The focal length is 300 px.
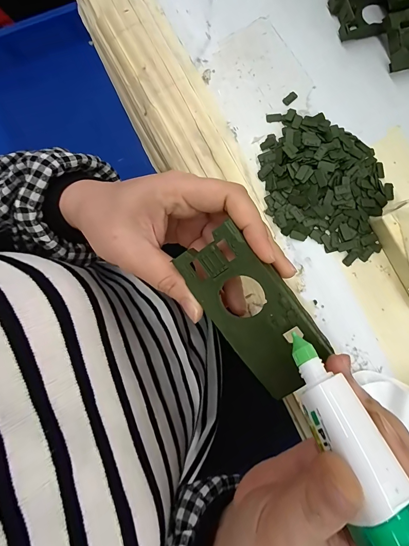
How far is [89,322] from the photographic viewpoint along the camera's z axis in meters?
0.23

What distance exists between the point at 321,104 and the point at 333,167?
0.07 metres

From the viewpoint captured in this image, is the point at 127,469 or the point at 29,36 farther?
the point at 29,36

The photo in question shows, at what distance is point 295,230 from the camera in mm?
239

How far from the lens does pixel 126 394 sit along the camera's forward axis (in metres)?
0.24

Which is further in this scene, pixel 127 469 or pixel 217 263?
pixel 127 469

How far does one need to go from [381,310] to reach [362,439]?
0.444 feet

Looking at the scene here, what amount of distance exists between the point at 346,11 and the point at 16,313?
1.108 feet

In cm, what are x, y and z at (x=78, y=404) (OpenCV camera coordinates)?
(-6.7, 6.9, 20.9)

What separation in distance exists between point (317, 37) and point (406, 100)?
0.341 ft

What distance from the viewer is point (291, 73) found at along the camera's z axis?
231 millimetres

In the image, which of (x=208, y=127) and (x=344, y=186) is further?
(x=208, y=127)

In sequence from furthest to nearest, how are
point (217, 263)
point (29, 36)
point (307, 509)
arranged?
point (29, 36), point (217, 263), point (307, 509)

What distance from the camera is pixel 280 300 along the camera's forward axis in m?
0.17

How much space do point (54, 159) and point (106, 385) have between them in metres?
0.16

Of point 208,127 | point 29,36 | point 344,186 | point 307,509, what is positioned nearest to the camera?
point 307,509

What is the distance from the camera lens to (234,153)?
9.73 inches

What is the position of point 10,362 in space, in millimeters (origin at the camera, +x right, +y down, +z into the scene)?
(-96, 40, 189)

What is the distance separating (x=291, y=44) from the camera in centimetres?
23.1

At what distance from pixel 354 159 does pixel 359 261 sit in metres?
0.09

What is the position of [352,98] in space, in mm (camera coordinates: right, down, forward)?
(135, -159, 222)

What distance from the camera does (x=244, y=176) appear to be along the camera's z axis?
24.7 cm

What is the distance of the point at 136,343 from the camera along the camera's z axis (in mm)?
272
